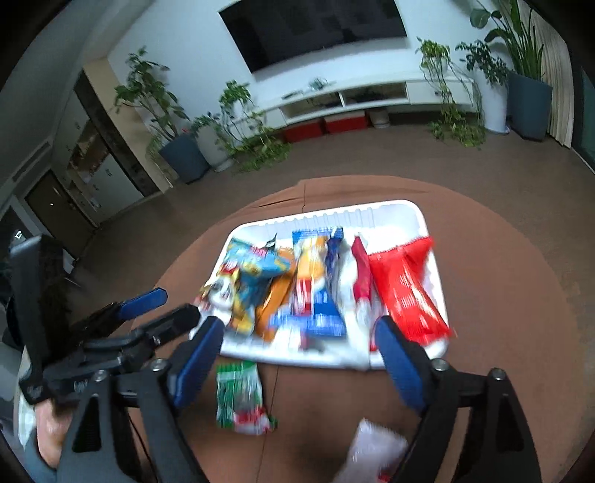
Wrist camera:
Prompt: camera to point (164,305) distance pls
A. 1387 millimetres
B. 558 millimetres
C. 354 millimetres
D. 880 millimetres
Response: C

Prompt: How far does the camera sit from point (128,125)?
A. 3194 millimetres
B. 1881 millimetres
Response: B

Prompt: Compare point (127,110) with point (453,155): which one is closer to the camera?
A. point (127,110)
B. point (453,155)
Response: B

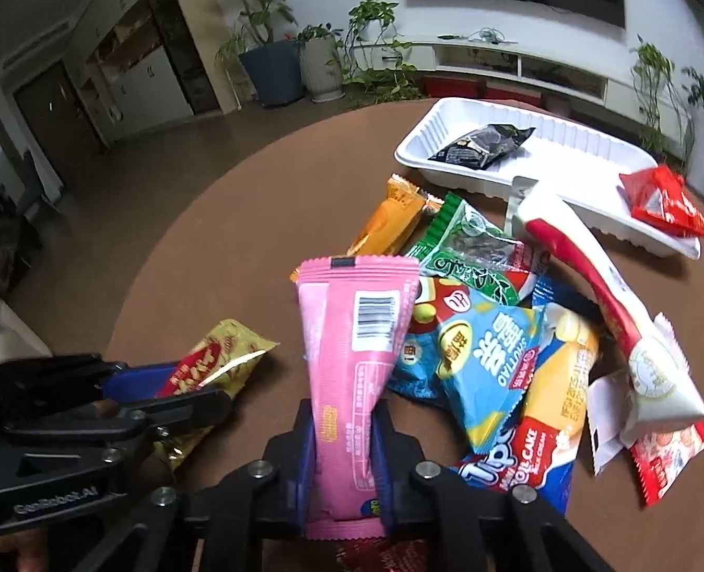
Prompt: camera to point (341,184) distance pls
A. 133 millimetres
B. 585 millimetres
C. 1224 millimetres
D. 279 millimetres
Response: D

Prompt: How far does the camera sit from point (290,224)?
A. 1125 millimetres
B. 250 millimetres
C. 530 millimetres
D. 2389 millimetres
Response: B

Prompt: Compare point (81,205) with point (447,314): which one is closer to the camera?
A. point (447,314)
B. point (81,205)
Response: A

